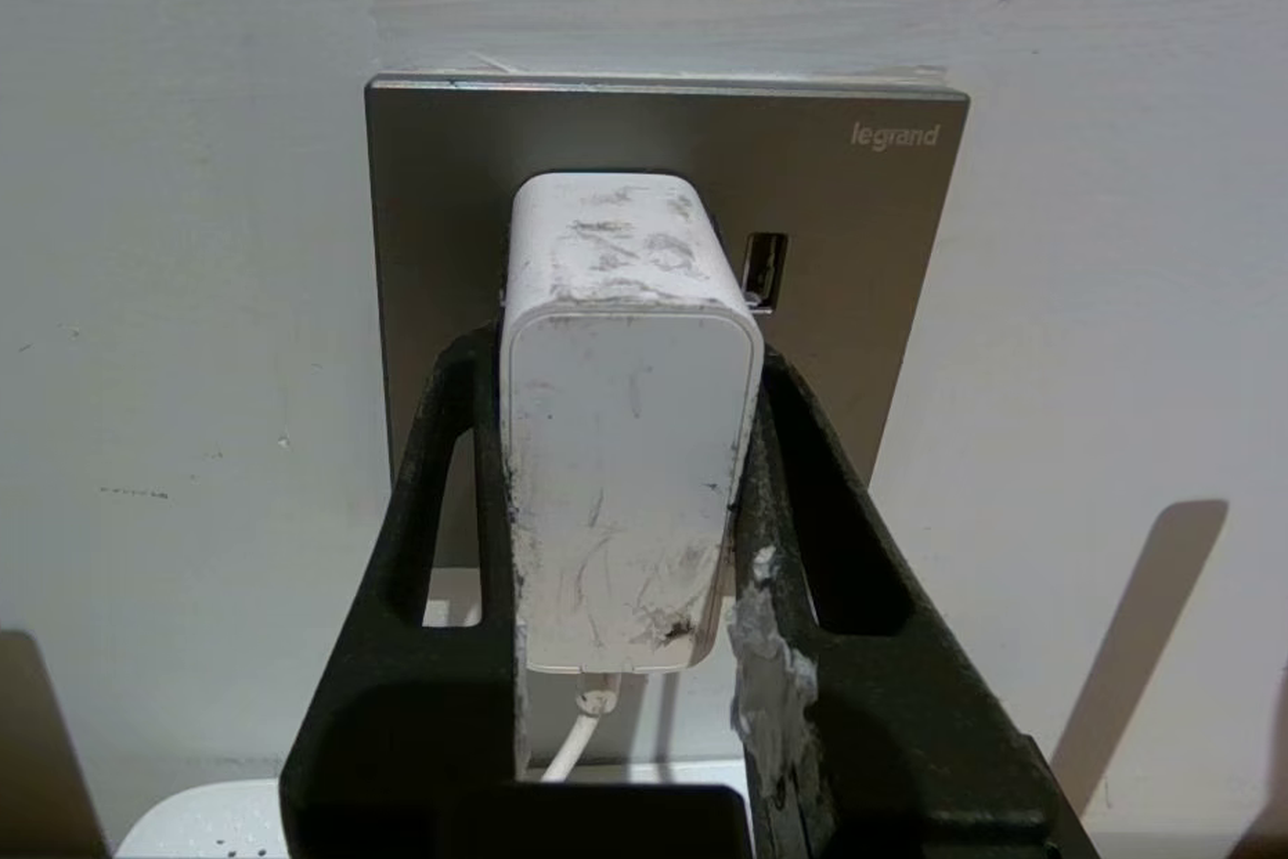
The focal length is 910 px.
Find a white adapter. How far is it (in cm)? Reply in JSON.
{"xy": [628, 440], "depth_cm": 10.8}
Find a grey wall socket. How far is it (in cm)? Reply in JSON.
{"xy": [863, 248], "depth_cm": 14.2}
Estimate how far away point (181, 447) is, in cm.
16.4
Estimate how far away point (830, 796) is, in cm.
6.9
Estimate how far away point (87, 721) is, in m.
0.197
